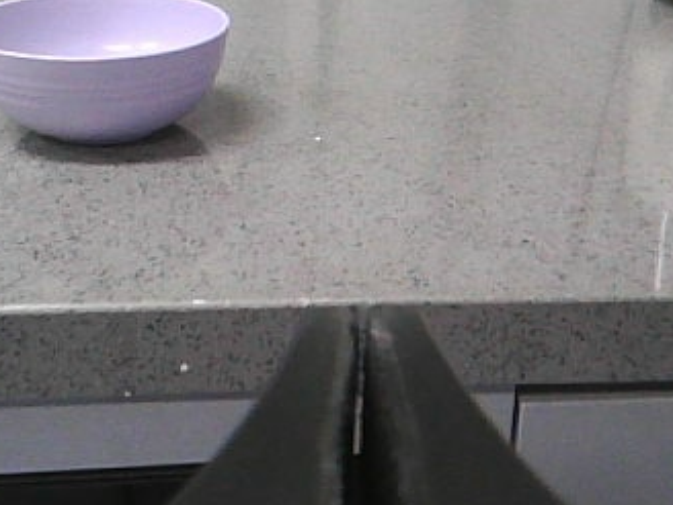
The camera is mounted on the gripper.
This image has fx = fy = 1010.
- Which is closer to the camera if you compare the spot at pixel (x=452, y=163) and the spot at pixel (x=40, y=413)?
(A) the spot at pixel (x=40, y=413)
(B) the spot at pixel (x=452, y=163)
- A
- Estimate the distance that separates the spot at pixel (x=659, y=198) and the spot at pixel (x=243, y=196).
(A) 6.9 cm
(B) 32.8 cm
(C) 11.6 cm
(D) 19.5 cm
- D
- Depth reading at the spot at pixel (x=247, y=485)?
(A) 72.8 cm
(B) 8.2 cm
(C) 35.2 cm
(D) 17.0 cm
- B
